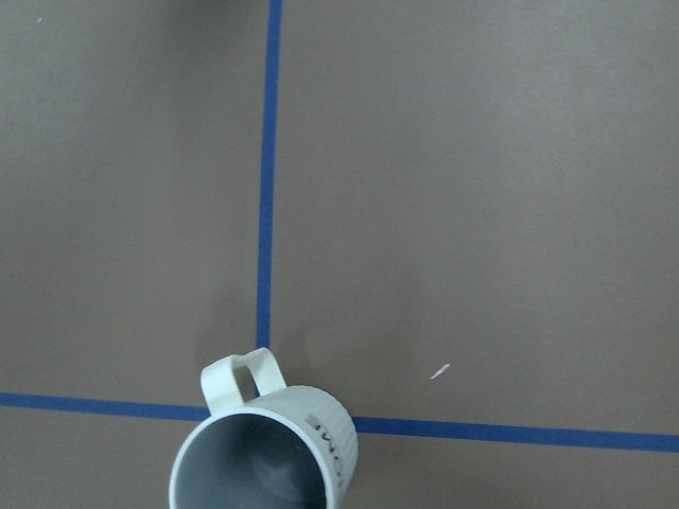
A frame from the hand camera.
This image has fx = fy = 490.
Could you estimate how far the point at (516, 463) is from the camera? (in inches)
11.9 in
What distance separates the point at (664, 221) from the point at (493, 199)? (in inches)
4.0 in
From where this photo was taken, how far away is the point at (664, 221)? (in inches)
11.8 in
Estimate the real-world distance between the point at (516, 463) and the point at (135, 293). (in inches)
11.2 in
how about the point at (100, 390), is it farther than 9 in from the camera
yes
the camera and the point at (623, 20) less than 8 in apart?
no
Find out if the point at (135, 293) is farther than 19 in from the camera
no
